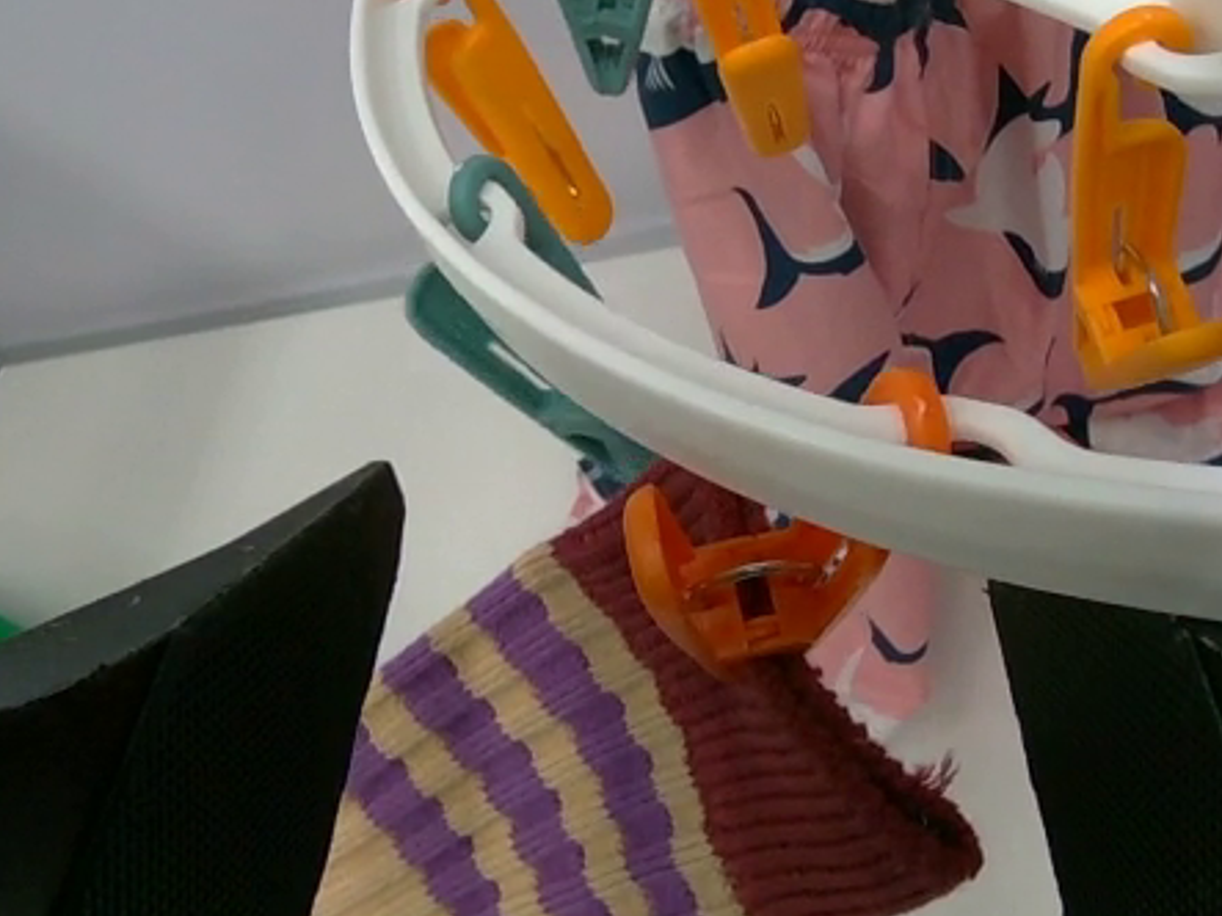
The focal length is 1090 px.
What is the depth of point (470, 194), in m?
0.140
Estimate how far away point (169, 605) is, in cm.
9.5
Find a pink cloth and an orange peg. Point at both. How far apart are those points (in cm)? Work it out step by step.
Pink cloth: at (798, 233), depth ≈ 34.8 cm
Orange peg: at (484, 73), depth ≈ 19.5 cm
Difference across the image ≈ 7.0 cm
Depth difference = 34.8 - 19.5 = 15.3 cm
Straight-line distance = √(difference across the image² + depth difference²) = √(7.0² + 15.3²) = 16.8 cm
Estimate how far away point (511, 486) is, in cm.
71.3
